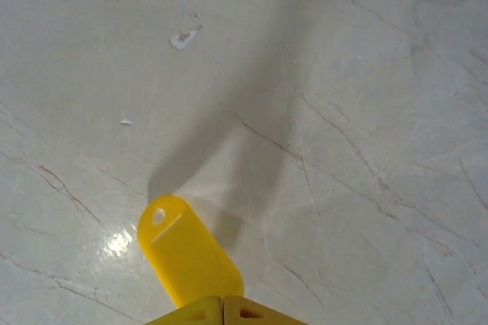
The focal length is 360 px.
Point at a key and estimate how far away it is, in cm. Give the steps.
Location: (185, 253)
Endpoints: (156, 274), (214, 237)
Span in the image = √((214 - 156)² + (274 - 237)²) = 69 px
Real span ≈ 2.2 cm
Depth = focal length × real span / span in the image = 360 × 2.2 / 69 = 11.5 cm
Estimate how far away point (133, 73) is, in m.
0.124
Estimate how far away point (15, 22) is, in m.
0.132
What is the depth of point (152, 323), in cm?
7.6
